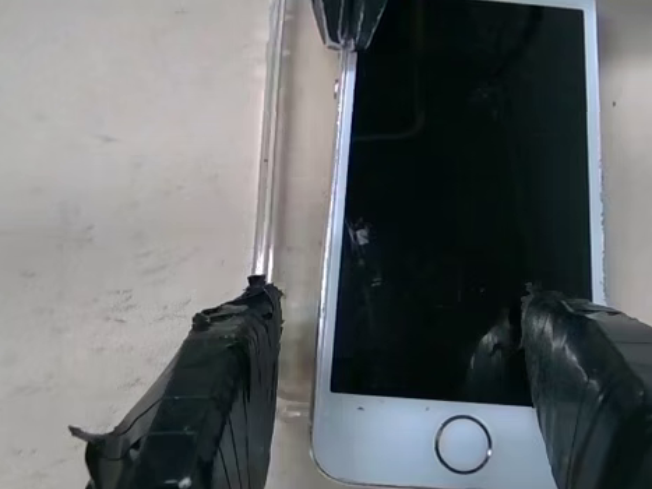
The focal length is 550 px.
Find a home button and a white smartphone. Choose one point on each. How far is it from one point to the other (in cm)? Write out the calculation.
Home button: pixel (462, 446), depth ≈ 9.8 cm
White smartphone: pixel (467, 190), depth ≈ 11.2 cm
Difference in the image plane ≈ 4.8 cm
Depth difference = 11.2 - 9.8 = 1.4 cm
Total distance = √(difference in the image plane² + depth difference²) = √(4.8² + 1.4²) = 5.0 cm
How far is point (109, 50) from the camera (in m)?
0.129
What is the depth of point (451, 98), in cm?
11.7
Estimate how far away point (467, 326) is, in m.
0.105
